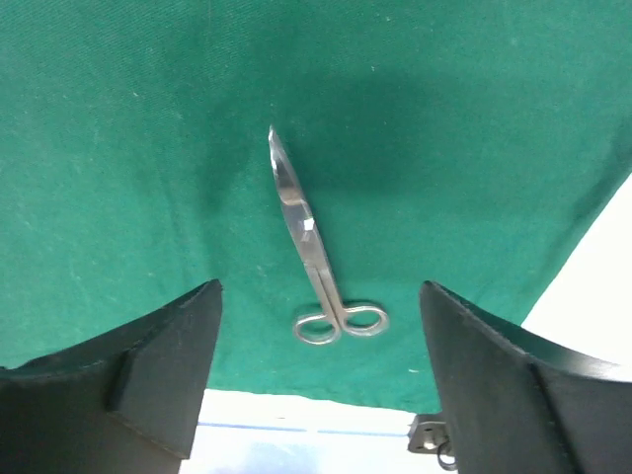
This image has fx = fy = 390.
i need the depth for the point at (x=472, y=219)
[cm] Roughly 16.9 cm.
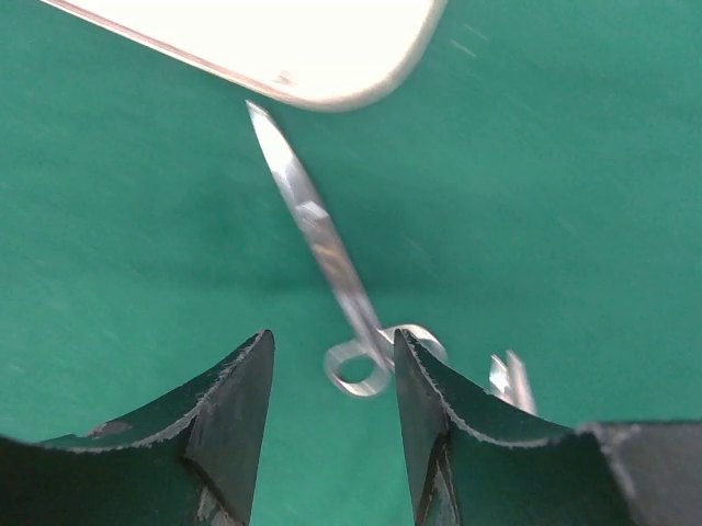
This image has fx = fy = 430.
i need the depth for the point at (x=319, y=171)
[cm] Roughly 16.2 cm.
